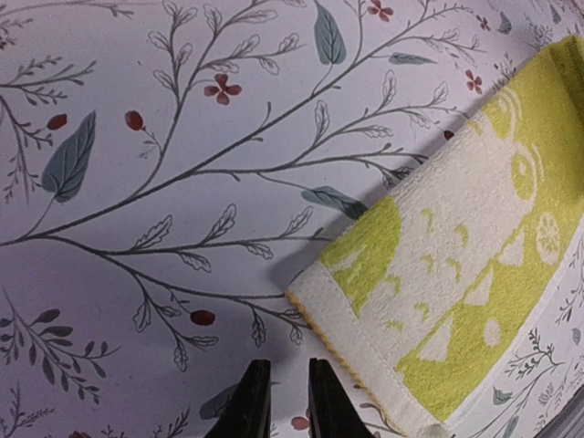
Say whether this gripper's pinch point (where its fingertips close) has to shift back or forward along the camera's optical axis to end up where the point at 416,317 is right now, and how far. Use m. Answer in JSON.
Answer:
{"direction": "forward", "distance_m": 0.021}

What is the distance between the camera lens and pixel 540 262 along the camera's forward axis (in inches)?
5.53

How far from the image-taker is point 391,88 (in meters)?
0.120

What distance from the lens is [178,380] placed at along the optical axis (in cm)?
9.5

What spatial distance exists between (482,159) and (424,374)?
0.102 metres

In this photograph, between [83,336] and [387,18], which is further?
[387,18]

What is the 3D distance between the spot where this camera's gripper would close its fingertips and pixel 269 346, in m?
0.014

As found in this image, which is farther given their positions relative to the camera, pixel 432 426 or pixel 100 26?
pixel 432 426

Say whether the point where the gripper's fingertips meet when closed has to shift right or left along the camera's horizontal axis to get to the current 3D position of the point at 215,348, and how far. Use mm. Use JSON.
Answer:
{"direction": "left", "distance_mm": 26}

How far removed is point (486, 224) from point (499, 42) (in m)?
0.122

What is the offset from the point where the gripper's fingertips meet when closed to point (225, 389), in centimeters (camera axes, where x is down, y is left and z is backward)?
(1.1, 2.3, -0.6)

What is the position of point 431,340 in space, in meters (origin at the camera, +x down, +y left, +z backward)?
(0.054, -0.061, -0.117)

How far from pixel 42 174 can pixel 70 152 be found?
0.54 inches

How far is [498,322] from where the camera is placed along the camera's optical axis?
0.129m

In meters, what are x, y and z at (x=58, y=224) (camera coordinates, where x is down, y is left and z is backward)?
(0.003, 0.079, -0.087)

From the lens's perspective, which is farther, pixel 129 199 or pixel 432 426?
pixel 432 426

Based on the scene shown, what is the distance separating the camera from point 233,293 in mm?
102

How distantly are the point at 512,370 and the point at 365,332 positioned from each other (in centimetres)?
12.3

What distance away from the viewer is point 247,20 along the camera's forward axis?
106mm

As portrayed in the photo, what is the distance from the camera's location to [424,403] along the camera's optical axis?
115mm

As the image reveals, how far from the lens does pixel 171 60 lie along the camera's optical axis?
0.098m

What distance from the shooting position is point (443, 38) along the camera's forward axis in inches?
5.16

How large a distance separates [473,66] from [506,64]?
3.9cm

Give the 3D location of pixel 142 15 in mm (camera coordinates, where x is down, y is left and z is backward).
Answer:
(-78, 57, -95)

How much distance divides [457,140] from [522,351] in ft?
0.449
